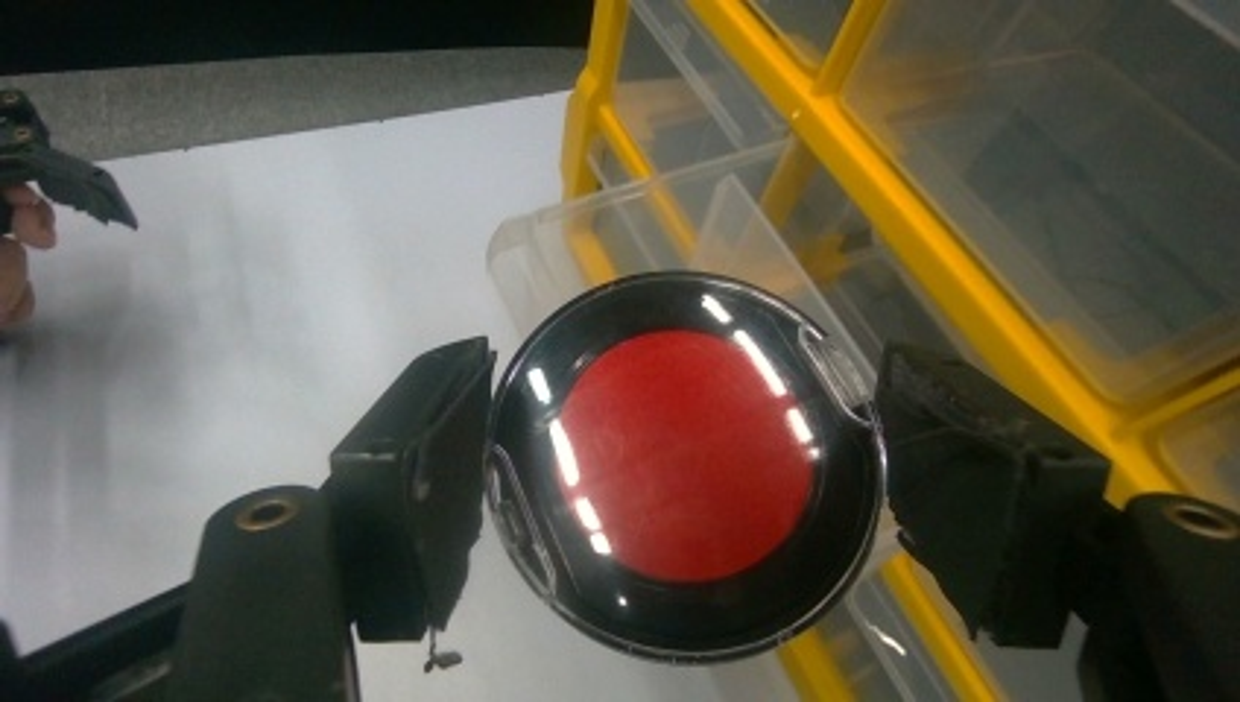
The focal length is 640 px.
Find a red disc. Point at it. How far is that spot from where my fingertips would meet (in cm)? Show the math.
Where the fingertips would meet: at (668, 399), depth: about 11.2 cm
Red disc: at (682, 443), depth: about 8.3 cm
Forward = object depth - fingertip depth = 8.3 - 11.2 = -2.9 cm
Right of the fingertips: about 0.0 cm
Down from the fingertips: about 0.4 cm
Straight-line distance = sqrt(forward^2 + right^2 + down^2) = sqrt((-2.9)^2 + 0.0^2 + 0.4^2) = 2.9 cm
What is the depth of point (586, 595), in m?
0.08
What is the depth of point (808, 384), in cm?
8.6
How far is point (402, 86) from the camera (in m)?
1.32
